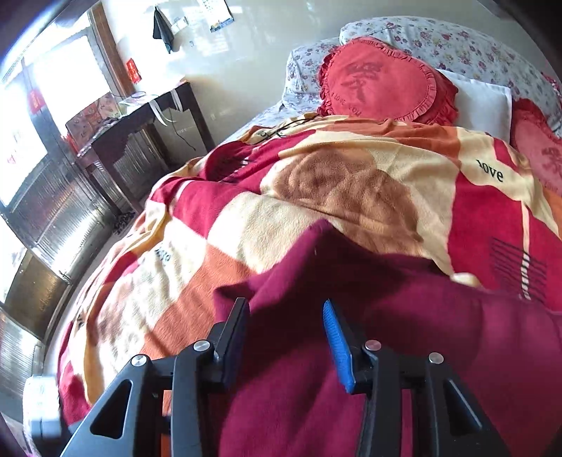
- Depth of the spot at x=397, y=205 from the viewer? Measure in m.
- The distance from the camera to the spot at x=397, y=205 is 0.23 meters.
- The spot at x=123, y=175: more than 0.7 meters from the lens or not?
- yes
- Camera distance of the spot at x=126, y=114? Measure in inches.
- The spot at x=126, y=114 sits 36 inches from the camera.
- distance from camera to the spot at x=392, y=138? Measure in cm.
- Along the camera's viewing axis, the spot at x=392, y=138 is 25 centimeters out.
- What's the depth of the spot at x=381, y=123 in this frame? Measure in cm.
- The spot at x=381, y=123 has a depth from the camera of 34 centimeters.
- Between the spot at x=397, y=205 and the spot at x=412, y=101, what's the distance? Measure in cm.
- Measured point to point, the spot at x=397, y=205 and the spot at x=412, y=101 are 35 centimeters apart.
